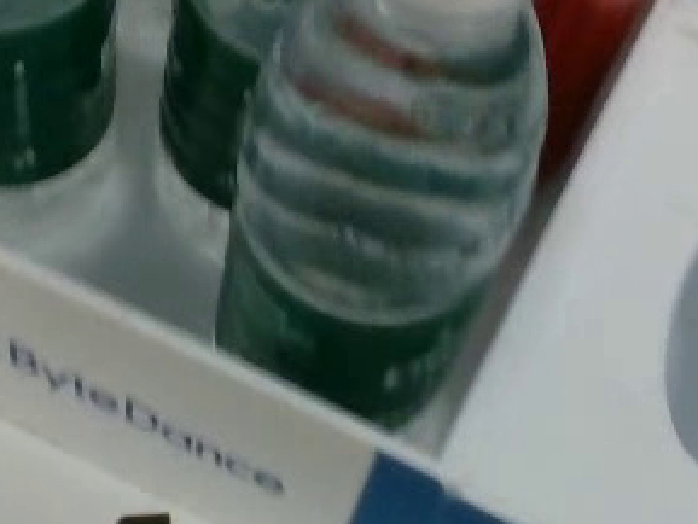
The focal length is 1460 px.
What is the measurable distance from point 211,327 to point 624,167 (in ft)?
0.396

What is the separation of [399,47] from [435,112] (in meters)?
0.015

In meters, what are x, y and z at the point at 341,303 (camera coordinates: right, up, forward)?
(-0.001, -0.009, 0.307)

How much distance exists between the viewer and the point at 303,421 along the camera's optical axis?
0.319m

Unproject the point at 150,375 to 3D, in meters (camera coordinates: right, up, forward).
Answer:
(-0.045, -0.026, 0.332)

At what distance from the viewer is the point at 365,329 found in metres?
0.313

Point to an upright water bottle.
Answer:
[392,158]

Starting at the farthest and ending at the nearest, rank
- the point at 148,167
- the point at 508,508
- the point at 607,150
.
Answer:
the point at 148,167 > the point at 607,150 > the point at 508,508

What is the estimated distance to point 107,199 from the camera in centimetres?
42.0

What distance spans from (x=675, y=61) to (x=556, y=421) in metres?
0.108

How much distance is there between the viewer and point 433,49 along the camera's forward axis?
0.878 ft

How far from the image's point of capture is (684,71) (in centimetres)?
37.9

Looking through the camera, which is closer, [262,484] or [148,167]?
[262,484]

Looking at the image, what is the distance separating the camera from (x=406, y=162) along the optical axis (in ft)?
0.925

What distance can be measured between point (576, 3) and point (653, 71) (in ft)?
0.094

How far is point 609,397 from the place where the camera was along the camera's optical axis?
1.075 feet

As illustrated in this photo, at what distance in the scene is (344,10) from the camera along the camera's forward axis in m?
0.273

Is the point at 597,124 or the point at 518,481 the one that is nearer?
the point at 518,481
